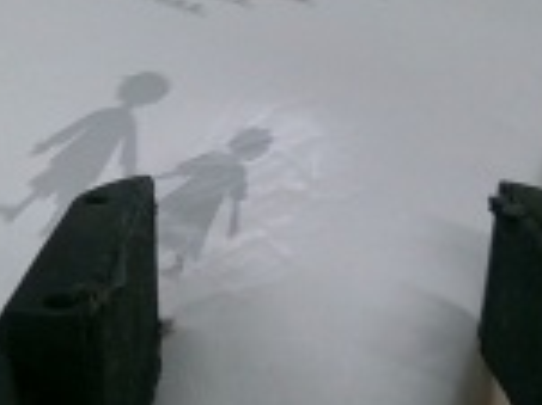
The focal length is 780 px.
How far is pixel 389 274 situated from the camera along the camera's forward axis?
0.135m

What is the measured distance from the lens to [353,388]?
11.4 cm

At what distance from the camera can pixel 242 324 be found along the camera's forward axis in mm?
125

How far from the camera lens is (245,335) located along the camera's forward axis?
123 mm
